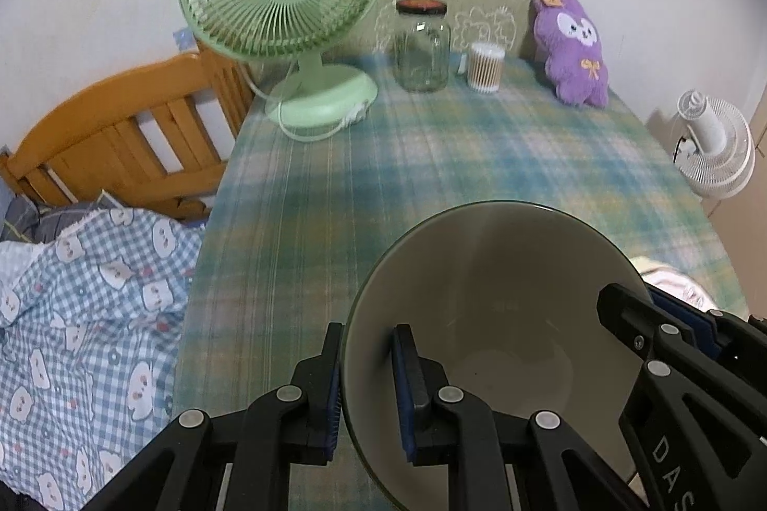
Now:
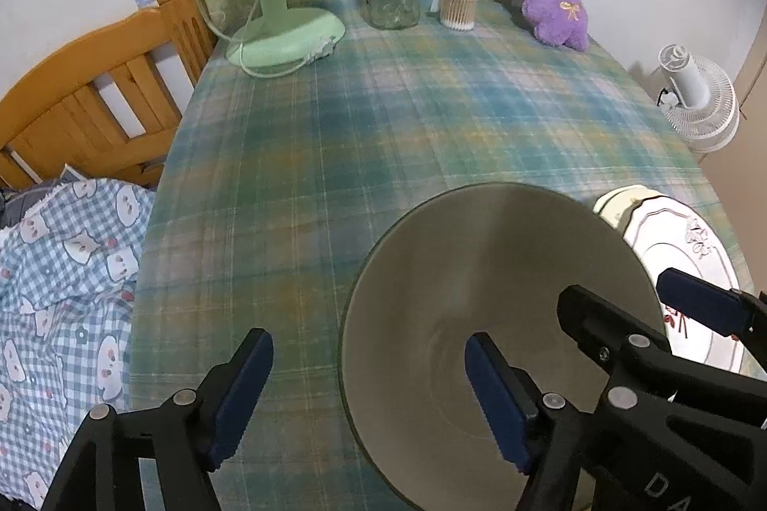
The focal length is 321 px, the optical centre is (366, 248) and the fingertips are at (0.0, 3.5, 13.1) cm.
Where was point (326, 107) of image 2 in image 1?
[359, 178]
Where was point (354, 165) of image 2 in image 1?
[382, 239]
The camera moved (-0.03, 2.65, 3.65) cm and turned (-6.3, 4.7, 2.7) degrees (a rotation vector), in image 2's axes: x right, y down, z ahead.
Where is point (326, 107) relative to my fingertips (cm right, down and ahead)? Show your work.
Match in image 1: (359, 178)
Lens distortion: too large to triangulate
Depth ≈ 29.5 cm
Right of the camera ≈ -4.0 cm
Down from the camera ≈ -14.0 cm
From the fingertips = (right, down, depth) - fingertips = (-4.0, -14.0, 29.5) - (0.0, 3.5, 13.1) = (-4.0, -17.5, 16.4) cm
Would closing now pinch that exact spot? no
